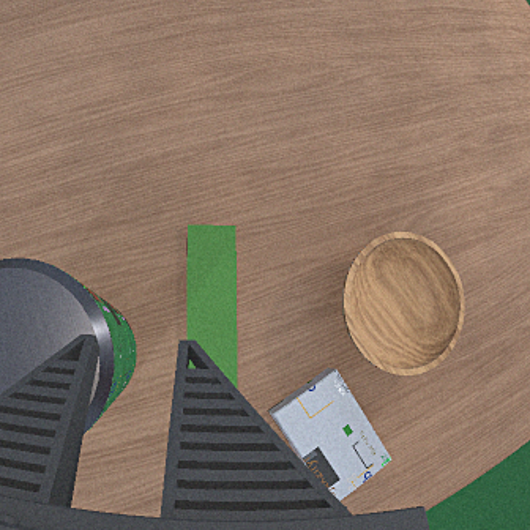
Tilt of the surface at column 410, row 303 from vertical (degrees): 89
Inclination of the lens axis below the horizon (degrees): 74
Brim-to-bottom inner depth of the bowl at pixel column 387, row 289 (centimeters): 2.0
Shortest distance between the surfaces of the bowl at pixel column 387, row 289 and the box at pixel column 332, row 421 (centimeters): 1.7
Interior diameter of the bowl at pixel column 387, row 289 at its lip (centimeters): 8.2
